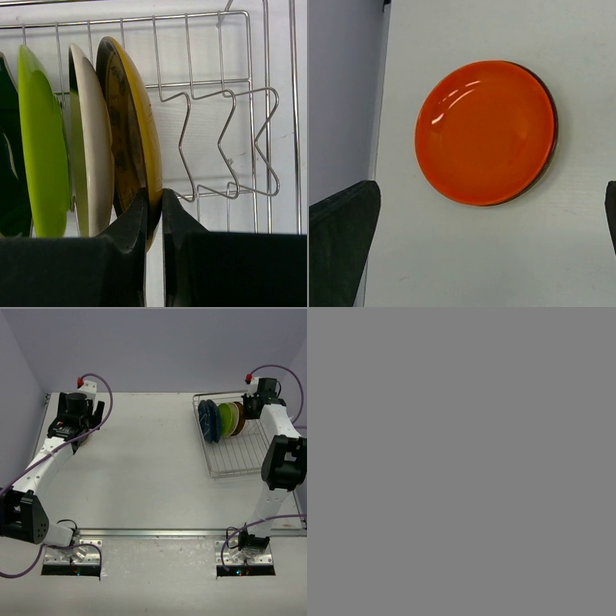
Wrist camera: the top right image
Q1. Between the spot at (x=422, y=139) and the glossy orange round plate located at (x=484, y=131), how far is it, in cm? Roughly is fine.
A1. ~7 centimetres

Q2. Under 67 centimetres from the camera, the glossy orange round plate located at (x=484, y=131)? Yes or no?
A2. yes

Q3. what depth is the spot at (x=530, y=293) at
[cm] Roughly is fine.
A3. Looks like 36 centimetres.

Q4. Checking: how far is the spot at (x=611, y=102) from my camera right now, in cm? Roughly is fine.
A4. 36 centimetres.

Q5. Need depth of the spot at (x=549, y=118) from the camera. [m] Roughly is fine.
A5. Its depth is about 0.36 metres.

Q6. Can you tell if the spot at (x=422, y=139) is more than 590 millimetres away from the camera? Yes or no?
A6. no

